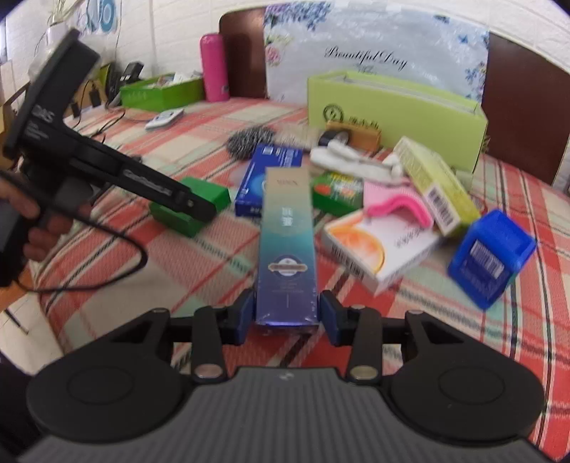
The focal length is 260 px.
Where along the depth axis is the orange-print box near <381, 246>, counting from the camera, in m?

0.192 m

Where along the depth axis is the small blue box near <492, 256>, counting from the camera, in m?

0.145 m

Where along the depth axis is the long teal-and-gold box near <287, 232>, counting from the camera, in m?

0.160 m

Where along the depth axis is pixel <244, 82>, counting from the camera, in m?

0.615 m

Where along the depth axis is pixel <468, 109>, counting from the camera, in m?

0.359 m

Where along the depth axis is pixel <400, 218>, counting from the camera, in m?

0.216 m

